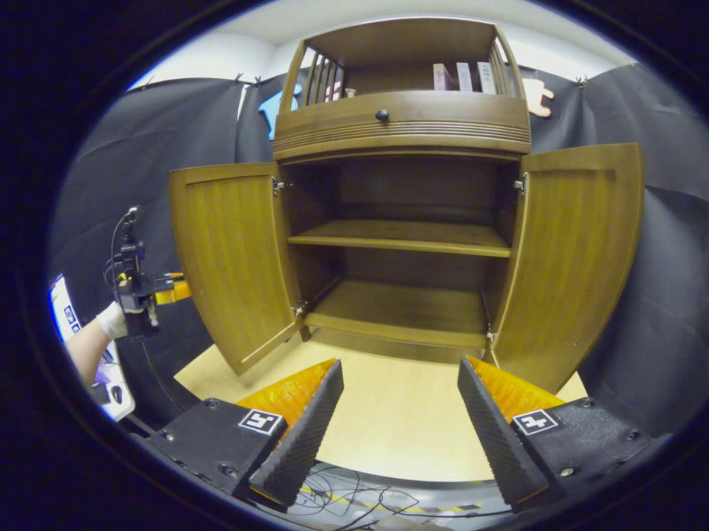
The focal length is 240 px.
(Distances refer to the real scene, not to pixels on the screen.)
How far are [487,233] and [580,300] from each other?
424mm

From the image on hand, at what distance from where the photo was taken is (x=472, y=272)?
0.797 m

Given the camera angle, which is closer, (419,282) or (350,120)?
(350,120)

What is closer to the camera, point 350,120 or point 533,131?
point 350,120

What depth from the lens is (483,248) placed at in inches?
16.77

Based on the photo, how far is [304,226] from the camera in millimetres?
691

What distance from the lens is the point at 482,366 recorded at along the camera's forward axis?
0.374ft

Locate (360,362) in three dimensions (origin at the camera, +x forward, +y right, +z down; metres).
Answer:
(0.631, 0.006, 0.318)

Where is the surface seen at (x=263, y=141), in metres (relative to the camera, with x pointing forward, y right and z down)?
(0.968, -0.492, -0.691)

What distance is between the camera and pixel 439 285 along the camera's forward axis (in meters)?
0.871

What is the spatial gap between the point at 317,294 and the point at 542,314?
67.8 cm

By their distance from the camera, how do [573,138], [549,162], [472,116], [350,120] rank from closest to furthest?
[549,162], [472,116], [350,120], [573,138]

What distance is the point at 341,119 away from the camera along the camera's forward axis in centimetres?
41.3

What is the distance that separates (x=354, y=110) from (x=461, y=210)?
0.539 metres

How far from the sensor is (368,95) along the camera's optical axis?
37.3cm

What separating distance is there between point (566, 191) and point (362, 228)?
0.512 meters

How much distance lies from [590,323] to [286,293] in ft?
2.173

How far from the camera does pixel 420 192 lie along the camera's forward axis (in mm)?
776

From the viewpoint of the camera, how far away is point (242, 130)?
83.8 centimetres

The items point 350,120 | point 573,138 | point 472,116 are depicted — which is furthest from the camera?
point 573,138

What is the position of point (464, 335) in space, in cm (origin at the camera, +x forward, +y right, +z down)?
(56.9, 29.5, 22.3)

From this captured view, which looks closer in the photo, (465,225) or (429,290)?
(465,225)

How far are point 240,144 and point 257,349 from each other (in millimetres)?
985
